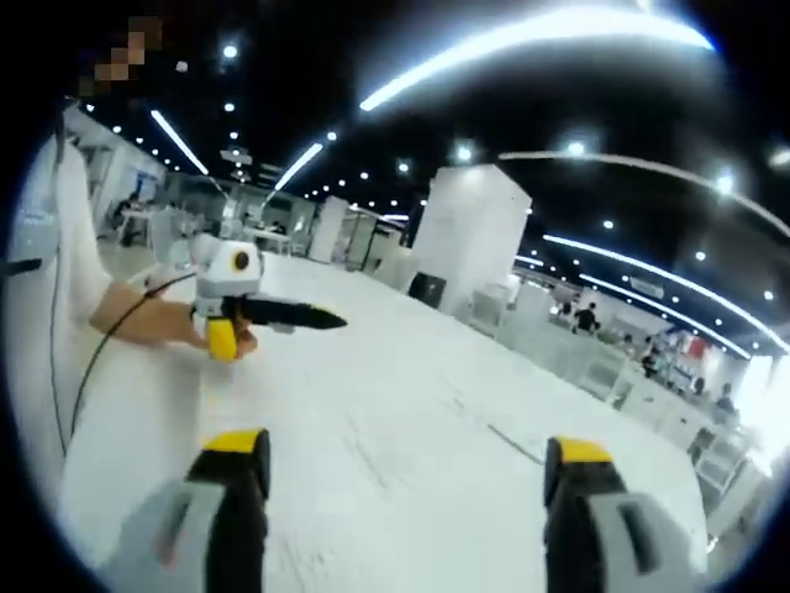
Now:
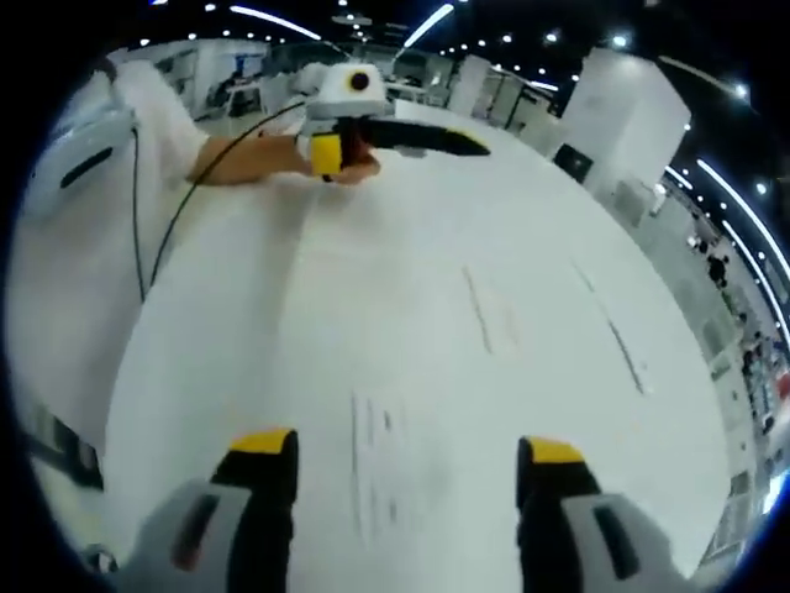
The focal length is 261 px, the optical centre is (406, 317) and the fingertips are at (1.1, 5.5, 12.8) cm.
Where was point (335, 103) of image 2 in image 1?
[221, 281]
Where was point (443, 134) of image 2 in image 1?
[308, 310]
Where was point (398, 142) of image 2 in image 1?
[271, 319]
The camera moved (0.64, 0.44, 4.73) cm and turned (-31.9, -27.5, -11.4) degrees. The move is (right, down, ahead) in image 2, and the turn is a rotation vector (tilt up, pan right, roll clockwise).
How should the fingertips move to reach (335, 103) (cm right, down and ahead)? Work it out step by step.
In image 1: (221, 281)
Lens distortion: too large to triangulate
Depth ≈ 17.2 cm
Right of the camera ≈ -6.5 cm
Down from the camera ≈ -19.7 cm
From the fingertips = (right, down, depth) - fingertips = (-6.5, -19.7, 17.2) - (1.1, 5.5, 12.8) = (-7.6, -25.2, 4.4) cm
Between the fingers? no
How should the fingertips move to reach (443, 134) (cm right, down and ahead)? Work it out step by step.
In image 1: (308, 310)
Lens distortion: too large to triangulate
Depth ≈ 21.2 cm
Right of the camera ≈ 3.8 cm
Down from the camera ≈ -18.4 cm
From the fingertips = (right, down, depth) - fingertips = (3.8, -18.4, 21.2) - (1.1, 5.5, 12.8) = (2.7, -23.9, 8.4) cm
Between the fingers? no
